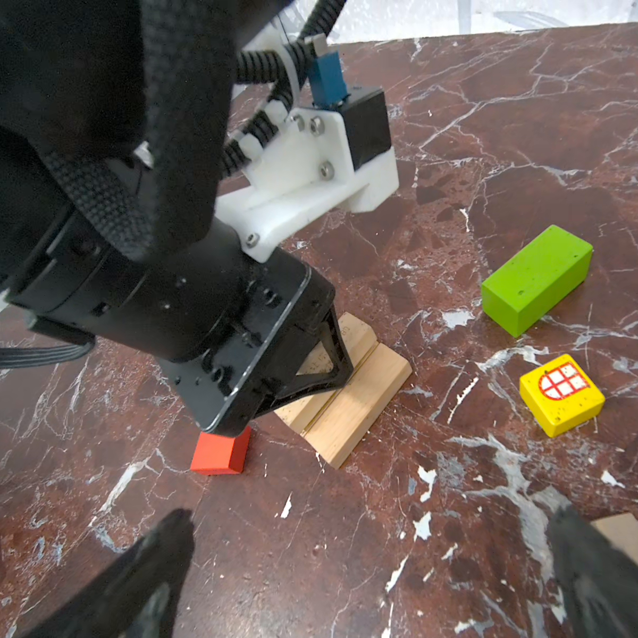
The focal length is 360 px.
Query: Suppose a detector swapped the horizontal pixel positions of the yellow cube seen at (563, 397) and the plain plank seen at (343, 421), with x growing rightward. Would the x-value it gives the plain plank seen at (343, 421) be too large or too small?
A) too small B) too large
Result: B) too large
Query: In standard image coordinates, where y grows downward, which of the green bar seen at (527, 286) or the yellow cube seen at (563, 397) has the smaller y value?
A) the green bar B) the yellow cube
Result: A) the green bar
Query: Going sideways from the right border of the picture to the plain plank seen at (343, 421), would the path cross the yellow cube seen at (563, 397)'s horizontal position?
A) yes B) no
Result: A) yes
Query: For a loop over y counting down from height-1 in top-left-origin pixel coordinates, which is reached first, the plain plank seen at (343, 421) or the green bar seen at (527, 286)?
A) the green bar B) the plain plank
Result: B) the plain plank
